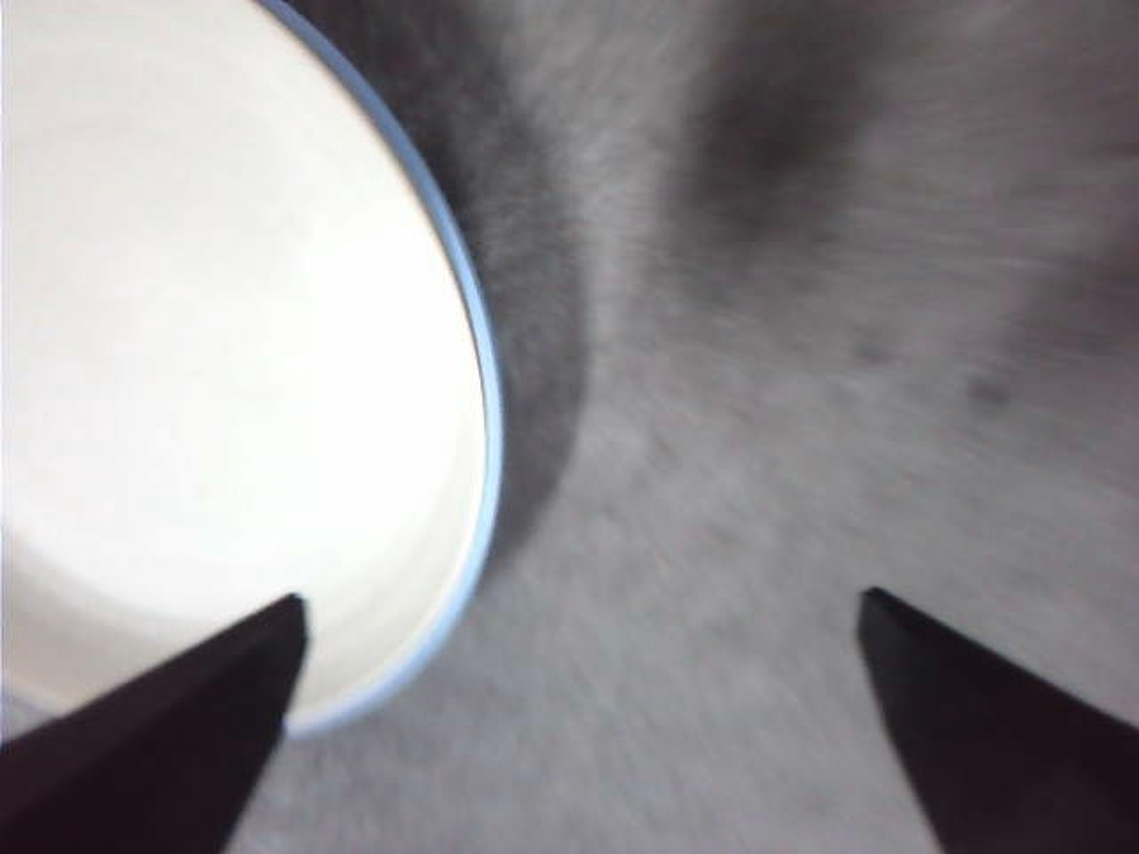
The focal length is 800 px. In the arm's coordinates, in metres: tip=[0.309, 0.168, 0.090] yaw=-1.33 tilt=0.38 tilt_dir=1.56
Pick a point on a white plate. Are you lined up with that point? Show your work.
White plate: pixel (198, 374)
Going straight down, the gripper lands at: (692, 478)
Gap right in the image ~ -0.126 m
Gap up in the image ~ 0.016 m
Image right, in the arm's axes = (cos(yaw), sin(yaw)) = (cos(-1.33), sin(-1.33)) = (0.238, -0.971)
Image up, in the arm's axes = (-sin(yaw), cos(yaw)) = (0.971, 0.238)
Move = gap right * image right + gap up * image up = -0.126 * (0.238, -0.971) + 0.016 * (0.971, 0.238) = (-0.014, 0.126) m
New position = tip + move = (0.309, 0.168) + (-0.014, 0.126) = (0.295, 0.294) m
Length of the move = sqrt((-0.014)**2 + 0.126**2) = 0.127 m
Lined up (within 0.02 m)? 0.127 >= 0.02, so no
